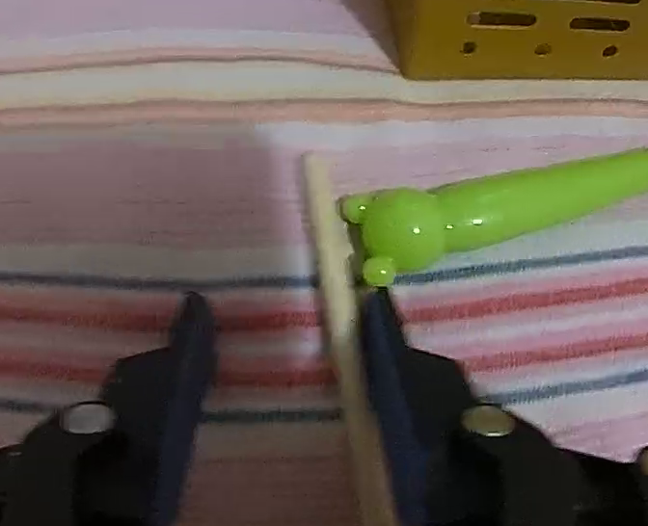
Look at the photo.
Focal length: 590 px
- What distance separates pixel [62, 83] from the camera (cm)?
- 15.7cm.
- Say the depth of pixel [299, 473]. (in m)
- The camera is 0.121m from pixel [299, 473].
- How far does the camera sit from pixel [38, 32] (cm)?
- Around 16.5cm.
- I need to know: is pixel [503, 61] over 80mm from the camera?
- yes
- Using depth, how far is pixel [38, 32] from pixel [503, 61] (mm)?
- It's about 144mm.
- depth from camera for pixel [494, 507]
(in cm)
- The depth is 7.1cm.
